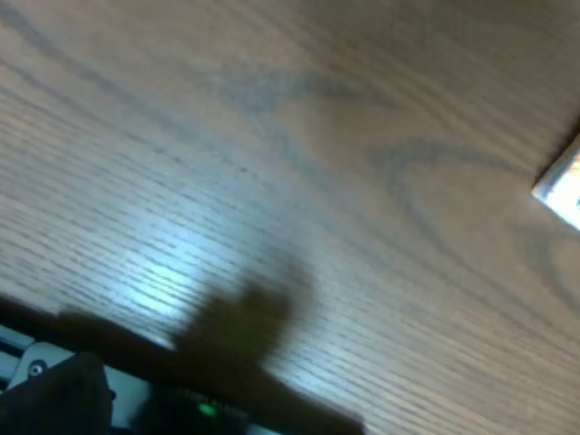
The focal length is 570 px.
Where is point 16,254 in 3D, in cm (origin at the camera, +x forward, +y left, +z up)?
(35.0, 15.3, -2.0)

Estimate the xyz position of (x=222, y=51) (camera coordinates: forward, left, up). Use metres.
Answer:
(0.334, 0.038, 0.097)

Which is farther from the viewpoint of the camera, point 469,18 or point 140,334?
point 140,334

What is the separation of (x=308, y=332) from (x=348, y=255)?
5.4 centimetres

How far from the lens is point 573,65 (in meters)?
0.334

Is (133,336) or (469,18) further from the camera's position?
(133,336)

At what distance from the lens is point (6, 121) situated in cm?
34.0

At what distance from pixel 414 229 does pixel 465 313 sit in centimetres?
6.5

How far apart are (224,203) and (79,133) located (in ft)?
0.294

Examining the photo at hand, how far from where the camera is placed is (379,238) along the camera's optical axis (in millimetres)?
349

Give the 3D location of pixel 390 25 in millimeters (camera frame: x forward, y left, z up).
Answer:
(332, -60, 116)

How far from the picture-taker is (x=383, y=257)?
0.351m

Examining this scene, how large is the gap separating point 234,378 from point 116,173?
0.463 feet

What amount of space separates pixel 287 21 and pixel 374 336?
19.9cm

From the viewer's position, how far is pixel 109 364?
1.177ft

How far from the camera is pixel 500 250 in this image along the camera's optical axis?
1.148ft

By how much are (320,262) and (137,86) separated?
0.148 meters

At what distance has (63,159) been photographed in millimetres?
343

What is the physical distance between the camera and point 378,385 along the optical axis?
36.2 centimetres

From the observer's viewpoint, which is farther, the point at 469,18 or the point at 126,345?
the point at 126,345

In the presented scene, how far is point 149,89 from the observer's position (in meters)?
0.338
